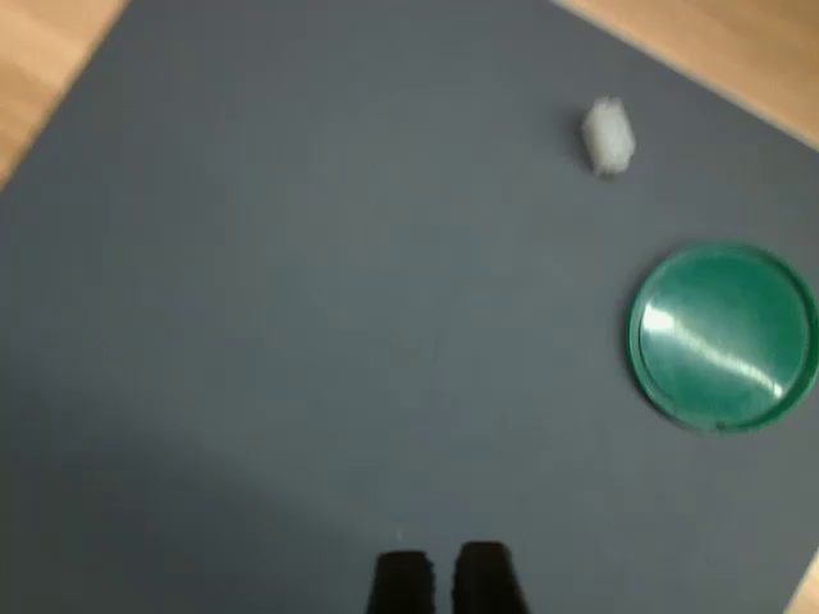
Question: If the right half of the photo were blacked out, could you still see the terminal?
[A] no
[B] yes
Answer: A

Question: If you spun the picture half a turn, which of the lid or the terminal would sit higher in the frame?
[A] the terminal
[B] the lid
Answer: B

